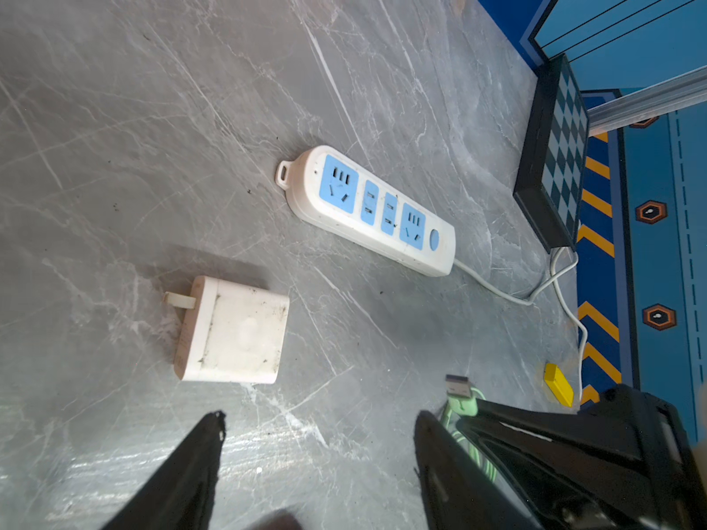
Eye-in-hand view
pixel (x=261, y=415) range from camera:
20.6 centimetres
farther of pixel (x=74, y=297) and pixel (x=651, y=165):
pixel (x=651, y=165)
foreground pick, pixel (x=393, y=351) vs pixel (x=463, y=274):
pixel (x=393, y=351)
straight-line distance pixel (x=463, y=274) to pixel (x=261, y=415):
28.8 centimetres
